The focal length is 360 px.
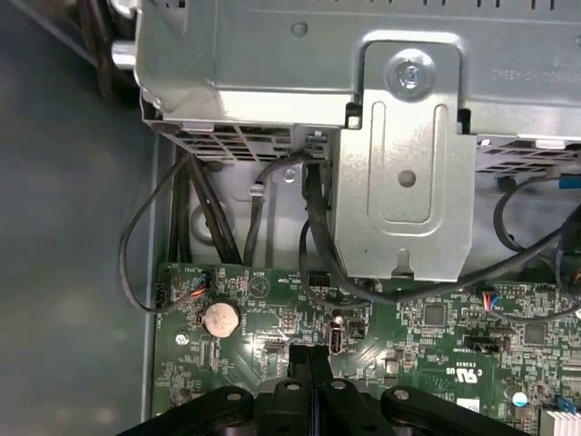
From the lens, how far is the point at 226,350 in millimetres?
210

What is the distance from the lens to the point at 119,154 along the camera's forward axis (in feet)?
0.541

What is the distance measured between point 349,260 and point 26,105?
111 millimetres

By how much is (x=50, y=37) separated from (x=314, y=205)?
0.104 meters

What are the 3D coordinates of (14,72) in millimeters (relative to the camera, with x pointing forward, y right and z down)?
(100, -76, -42)

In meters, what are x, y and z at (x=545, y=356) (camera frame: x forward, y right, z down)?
(0.205, 0.148, 0.077)

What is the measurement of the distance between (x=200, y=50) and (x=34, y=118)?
0.059m

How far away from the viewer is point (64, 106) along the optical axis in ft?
0.401

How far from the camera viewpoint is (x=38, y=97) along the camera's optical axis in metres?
0.109

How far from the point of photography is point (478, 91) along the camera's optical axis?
12.7 cm

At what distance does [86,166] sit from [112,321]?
73 millimetres

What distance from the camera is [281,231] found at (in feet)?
0.734

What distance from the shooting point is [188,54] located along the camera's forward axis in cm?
12.9

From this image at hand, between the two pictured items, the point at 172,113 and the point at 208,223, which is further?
the point at 208,223

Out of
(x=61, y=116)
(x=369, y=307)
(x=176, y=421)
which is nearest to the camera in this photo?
(x=176, y=421)

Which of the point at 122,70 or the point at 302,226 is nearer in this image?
the point at 122,70

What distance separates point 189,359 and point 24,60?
0.168m

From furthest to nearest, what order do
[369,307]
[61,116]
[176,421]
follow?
[369,307] > [61,116] > [176,421]

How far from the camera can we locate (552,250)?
0.201 meters

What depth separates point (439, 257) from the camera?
126 mm

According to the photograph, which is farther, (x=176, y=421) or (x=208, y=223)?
(x=208, y=223)

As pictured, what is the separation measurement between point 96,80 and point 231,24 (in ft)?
0.193

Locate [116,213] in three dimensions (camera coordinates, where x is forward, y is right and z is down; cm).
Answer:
(16.5, -7.9, -0.4)
